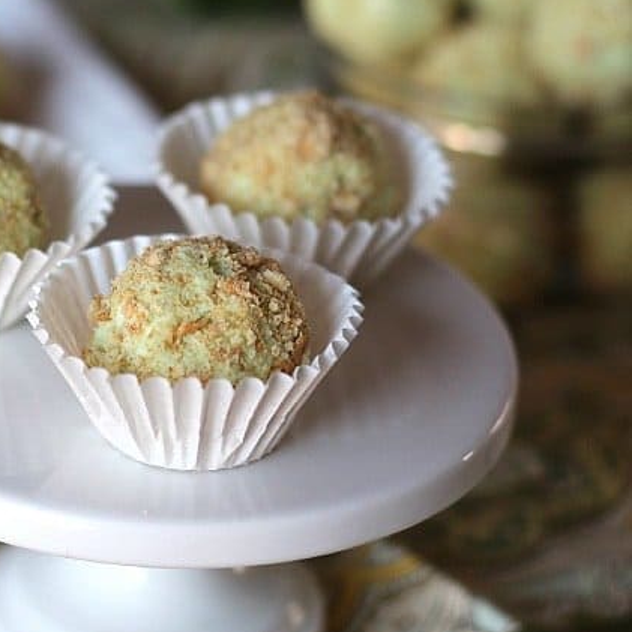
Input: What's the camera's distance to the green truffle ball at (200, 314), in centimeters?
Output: 40.2 cm.
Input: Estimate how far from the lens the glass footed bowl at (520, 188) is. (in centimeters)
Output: It's 59.1 cm away.
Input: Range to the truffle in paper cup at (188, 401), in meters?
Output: I'd say 0.391 m.
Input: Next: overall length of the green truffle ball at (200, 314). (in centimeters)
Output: It's about 3.8 cm long.
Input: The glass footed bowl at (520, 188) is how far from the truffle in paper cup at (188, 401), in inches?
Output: The distance is about 8.8 in.
